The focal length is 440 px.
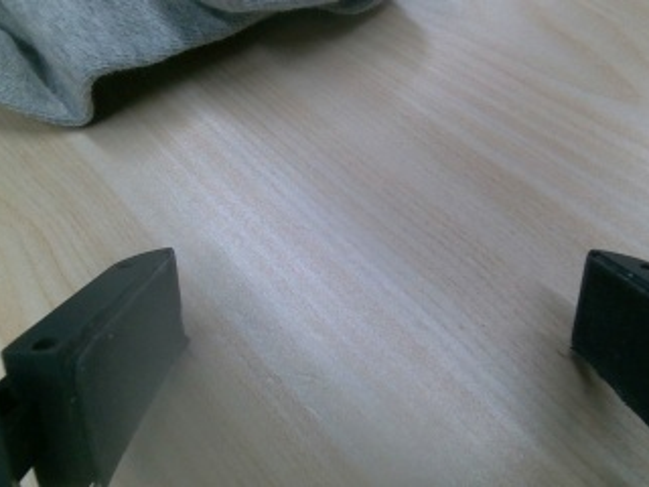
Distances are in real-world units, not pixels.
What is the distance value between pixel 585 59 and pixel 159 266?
0.140m

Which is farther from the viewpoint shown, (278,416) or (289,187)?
(289,187)

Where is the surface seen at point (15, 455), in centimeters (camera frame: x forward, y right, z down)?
(5.1, -3.5, 2.4)

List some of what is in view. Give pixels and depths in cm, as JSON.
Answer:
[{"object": "grey sock", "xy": [82, 49], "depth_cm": 11.9}]

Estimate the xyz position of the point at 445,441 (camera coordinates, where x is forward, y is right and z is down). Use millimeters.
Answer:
(88, 24, 40)

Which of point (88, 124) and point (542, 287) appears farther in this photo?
point (88, 124)

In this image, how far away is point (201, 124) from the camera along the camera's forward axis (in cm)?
12.9

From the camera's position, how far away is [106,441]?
0.192ft

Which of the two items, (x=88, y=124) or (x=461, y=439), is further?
(x=88, y=124)

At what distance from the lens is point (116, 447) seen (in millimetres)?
61

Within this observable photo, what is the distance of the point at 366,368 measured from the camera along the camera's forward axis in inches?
3.75

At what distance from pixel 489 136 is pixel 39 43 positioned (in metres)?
0.128

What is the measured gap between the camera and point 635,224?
109 millimetres

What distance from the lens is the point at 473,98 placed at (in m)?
0.130

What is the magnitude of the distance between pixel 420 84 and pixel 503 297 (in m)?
0.070

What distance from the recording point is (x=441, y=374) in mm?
94

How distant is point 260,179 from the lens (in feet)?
0.392

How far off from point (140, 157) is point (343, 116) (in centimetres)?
5.8
